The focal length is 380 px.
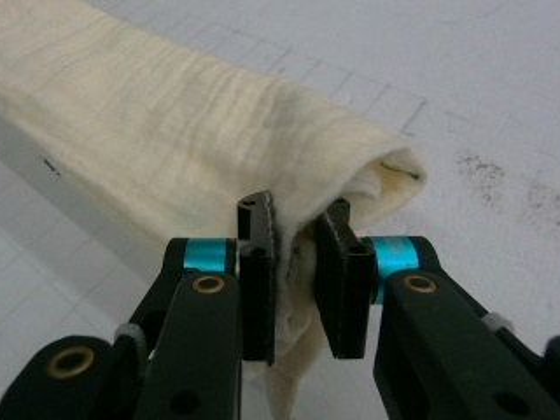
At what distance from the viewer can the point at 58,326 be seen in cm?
13.2

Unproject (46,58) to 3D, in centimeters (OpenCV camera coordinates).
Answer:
(-10.6, -6.9, 16.4)

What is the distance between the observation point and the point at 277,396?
0.105 metres

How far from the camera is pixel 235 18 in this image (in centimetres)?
23.3

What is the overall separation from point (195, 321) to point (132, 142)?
95mm

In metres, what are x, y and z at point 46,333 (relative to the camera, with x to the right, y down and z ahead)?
(-0.085, 0.045, 0.131)

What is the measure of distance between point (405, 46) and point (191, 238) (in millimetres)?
178

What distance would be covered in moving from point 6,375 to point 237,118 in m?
0.122

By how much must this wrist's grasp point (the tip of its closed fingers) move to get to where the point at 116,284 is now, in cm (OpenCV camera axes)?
(-6.2, 2.2, 2.8)

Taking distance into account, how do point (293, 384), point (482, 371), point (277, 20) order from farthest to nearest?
1. point (277, 20)
2. point (293, 384)
3. point (482, 371)

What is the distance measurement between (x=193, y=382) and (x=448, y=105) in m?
0.176

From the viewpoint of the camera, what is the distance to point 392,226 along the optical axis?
142mm

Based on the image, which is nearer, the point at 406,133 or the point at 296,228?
the point at 296,228

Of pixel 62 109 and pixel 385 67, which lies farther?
pixel 385 67

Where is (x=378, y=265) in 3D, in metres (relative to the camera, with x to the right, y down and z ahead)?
(0.020, 0.011, 0.078)

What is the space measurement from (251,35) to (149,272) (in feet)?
0.500

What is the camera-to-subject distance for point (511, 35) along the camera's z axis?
20.6 cm

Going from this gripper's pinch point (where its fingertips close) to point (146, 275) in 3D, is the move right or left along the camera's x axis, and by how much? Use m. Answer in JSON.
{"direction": "left", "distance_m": 0.051}

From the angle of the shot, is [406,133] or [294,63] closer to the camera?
[406,133]

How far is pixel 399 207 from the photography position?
145 mm

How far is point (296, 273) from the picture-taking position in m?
0.097

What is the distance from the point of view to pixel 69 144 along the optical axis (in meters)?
0.135

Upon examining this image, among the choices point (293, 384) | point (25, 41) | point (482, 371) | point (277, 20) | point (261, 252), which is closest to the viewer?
point (482, 371)

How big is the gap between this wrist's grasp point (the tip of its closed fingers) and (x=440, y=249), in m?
0.066

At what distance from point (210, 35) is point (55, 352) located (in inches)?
8.41

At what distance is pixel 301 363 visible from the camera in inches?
4.17

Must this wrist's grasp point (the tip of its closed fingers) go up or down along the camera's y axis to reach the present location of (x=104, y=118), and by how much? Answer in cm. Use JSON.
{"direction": "up", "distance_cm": 4.2}
